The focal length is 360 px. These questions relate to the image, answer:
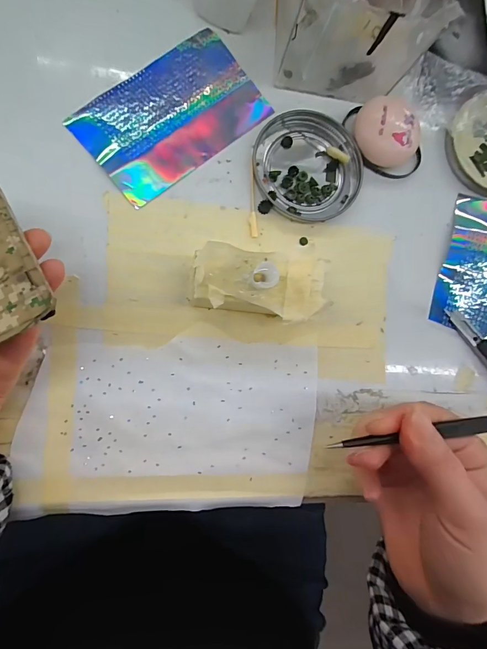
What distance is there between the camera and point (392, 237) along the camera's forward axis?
0.272 metres

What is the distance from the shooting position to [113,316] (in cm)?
23.5

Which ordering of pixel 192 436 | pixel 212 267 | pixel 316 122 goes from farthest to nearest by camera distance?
pixel 316 122 → pixel 192 436 → pixel 212 267

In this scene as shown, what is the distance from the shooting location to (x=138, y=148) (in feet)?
0.802

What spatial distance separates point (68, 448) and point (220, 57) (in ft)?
0.927

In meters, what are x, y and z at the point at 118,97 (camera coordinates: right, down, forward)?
(-0.084, -0.153, 0.246)

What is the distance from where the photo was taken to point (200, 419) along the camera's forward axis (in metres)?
0.238

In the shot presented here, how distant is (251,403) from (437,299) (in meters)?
0.162

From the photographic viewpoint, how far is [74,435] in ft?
0.732

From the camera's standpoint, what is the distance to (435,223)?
0.280m

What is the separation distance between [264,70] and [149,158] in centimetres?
10.7

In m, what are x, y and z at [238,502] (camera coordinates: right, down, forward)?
(-0.003, 0.116, 0.238)

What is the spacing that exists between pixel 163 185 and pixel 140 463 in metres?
0.182

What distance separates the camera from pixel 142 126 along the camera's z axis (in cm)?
24.6

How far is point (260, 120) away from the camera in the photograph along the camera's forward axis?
26.0 cm

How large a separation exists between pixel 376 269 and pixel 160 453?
7.70 inches

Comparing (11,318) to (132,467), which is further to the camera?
(132,467)

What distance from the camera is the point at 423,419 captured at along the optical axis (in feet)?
0.585

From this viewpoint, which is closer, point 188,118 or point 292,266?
point 292,266

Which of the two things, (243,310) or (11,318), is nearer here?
(11,318)

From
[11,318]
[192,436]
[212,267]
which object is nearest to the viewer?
[11,318]

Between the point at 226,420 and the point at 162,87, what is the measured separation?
0.231m

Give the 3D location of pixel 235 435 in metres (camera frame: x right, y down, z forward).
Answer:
(-0.005, 0.073, 0.241)
